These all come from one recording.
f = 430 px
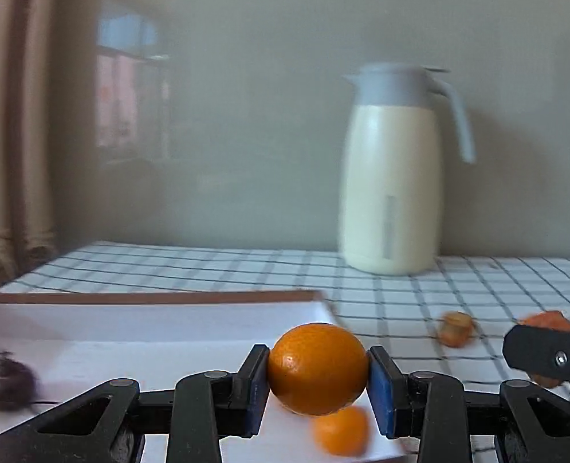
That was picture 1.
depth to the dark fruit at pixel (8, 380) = 23 cm.
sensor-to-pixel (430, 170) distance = 50 cm.
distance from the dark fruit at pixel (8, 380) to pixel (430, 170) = 49 cm.
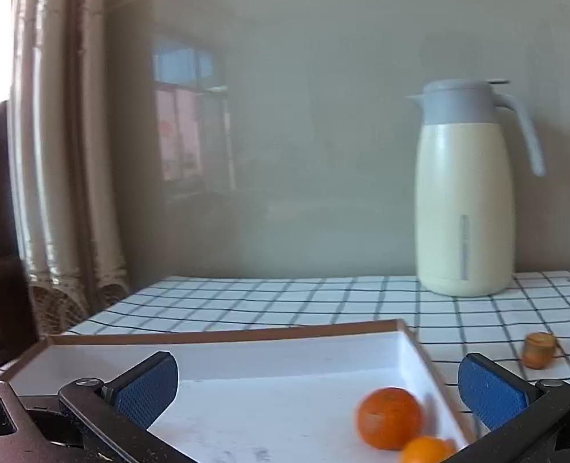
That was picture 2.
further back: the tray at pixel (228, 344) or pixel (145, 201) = Pixel (145, 201).
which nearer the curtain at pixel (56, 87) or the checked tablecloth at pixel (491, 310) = The checked tablecloth.
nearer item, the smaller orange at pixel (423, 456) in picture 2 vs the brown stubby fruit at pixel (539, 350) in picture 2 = The smaller orange.
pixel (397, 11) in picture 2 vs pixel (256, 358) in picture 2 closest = Pixel (256, 358) in picture 2.
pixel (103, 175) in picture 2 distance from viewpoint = 68 cm.
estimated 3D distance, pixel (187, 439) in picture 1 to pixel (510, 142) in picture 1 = 64 cm.
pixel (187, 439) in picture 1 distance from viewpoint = 7 cm.
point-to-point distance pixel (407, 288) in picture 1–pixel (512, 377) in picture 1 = 21 cm.
